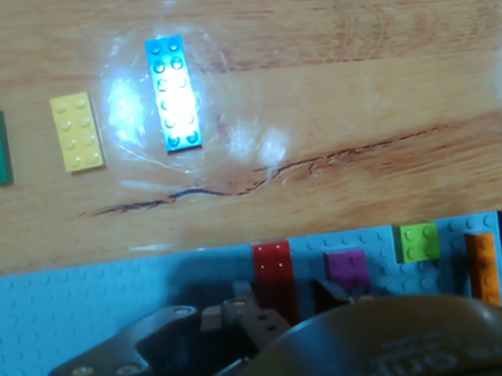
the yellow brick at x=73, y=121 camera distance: 225 millimetres.
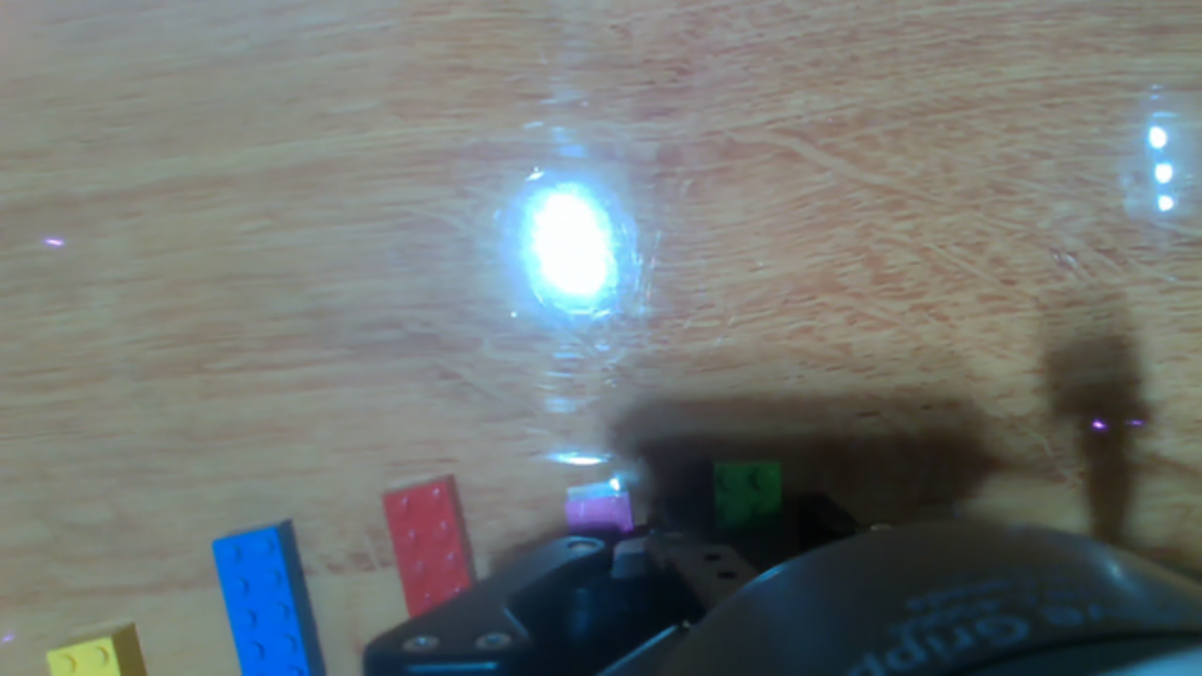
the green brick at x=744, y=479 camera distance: 211 millimetres.
